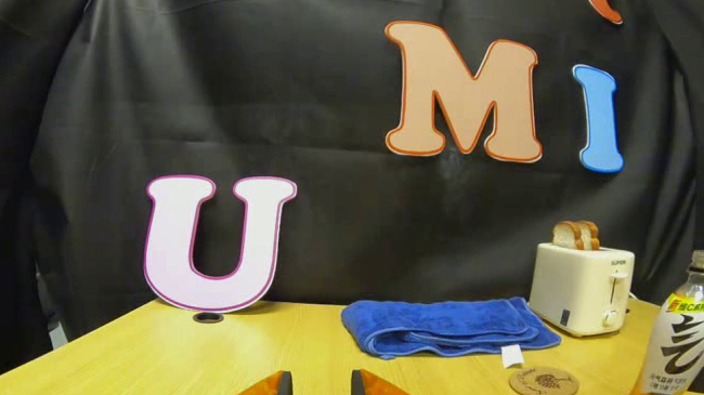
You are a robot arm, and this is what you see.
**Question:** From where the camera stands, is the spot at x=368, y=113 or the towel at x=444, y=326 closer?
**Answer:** the towel at x=444, y=326

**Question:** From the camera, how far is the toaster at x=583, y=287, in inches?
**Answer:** roughly 17.2 inches

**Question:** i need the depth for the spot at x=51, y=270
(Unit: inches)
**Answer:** roughly 18.1 inches

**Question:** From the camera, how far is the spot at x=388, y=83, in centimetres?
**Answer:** roughly 64.0 centimetres

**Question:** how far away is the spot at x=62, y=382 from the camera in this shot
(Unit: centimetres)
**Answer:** roughly 20.5 centimetres

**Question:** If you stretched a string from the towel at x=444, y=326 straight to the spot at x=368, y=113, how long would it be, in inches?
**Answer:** roughly 17.5 inches

